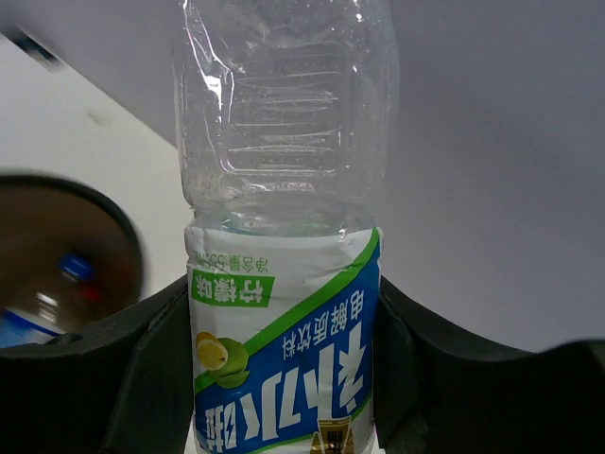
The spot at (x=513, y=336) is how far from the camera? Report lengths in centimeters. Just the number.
52.7
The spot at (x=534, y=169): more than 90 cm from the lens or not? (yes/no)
No
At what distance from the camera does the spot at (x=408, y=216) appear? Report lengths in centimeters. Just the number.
48.5
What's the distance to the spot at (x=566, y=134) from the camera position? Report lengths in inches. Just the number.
13.0
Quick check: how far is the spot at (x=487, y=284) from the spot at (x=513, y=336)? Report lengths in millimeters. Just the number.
105
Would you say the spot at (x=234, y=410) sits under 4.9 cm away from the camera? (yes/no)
No
